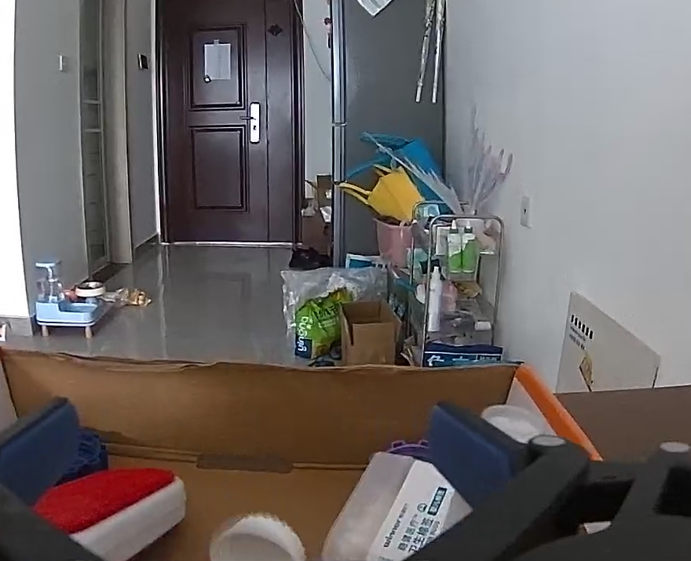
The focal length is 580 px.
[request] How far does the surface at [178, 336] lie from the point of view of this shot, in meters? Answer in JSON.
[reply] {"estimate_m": 2.675}
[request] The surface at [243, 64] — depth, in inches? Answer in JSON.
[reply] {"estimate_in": 167.8}
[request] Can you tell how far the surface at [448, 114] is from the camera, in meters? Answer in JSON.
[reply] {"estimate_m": 2.681}
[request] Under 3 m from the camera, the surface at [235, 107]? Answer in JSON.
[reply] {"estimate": false}
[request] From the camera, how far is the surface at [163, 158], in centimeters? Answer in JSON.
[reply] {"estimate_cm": 441.3}
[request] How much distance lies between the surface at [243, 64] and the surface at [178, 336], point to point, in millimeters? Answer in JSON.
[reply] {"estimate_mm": 2507}
